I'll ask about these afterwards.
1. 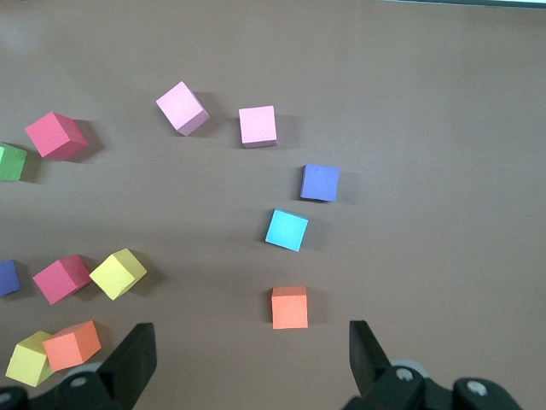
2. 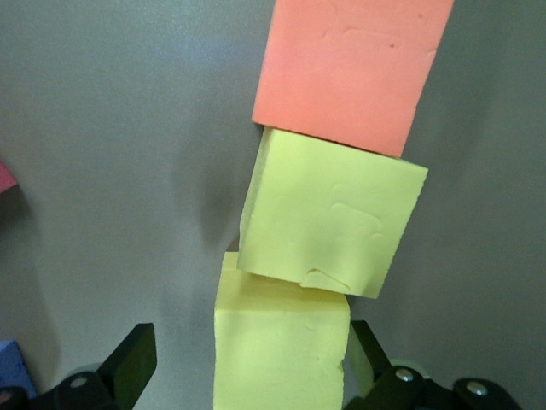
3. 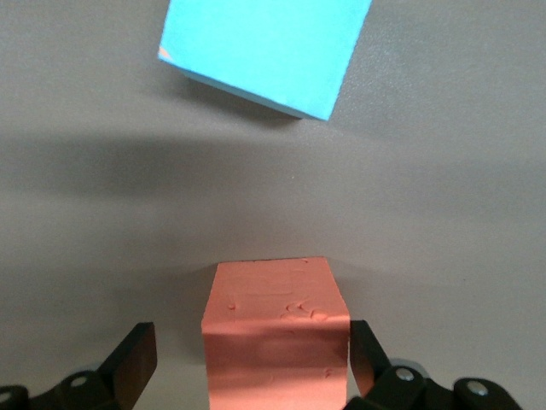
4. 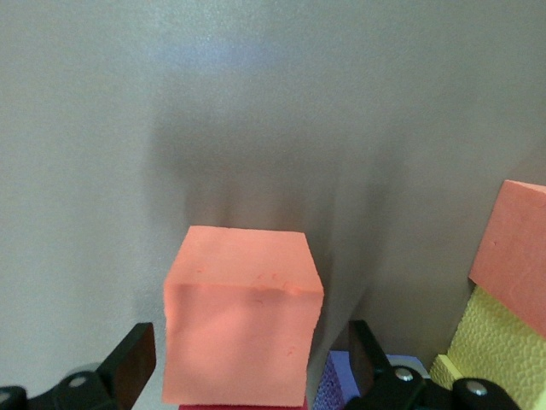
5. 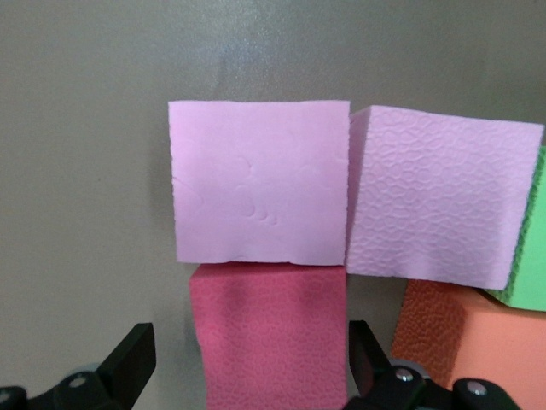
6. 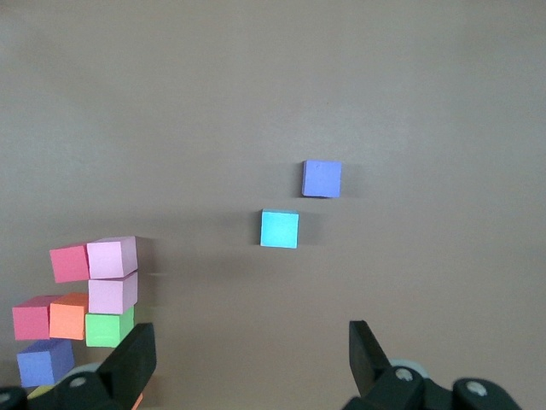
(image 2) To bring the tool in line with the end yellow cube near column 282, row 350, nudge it right.
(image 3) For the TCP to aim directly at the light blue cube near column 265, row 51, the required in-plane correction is 0.007 meters to the right and 0.116 meters up.
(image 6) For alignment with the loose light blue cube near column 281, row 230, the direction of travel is right.
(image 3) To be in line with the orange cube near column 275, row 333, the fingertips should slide 0.011 meters to the right.
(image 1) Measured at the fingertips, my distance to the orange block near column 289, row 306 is 0.436 meters.
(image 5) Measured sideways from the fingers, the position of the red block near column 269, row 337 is 0.008 meters to the right.
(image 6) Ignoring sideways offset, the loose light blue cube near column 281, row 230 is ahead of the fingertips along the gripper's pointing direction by 0.392 meters.
